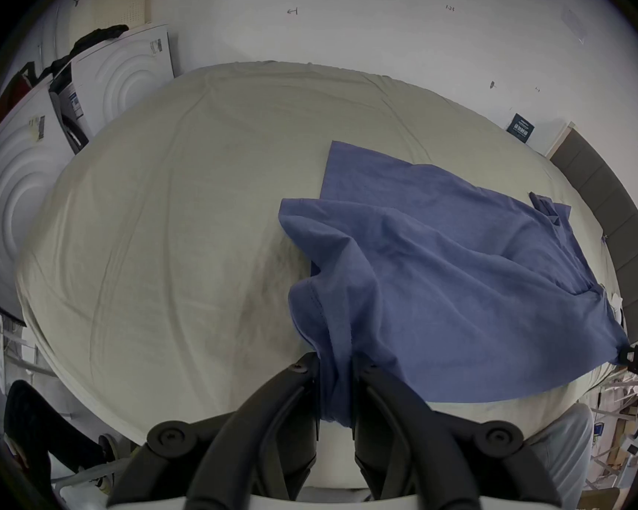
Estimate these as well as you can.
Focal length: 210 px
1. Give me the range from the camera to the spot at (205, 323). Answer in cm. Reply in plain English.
The distance between the lens and the spot at (205, 323) is 15 centimeters.
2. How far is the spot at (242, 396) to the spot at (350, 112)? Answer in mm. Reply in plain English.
Measured in 3D, the distance from the spot at (242, 396) to the spot at (350, 112) is 457 millimeters.
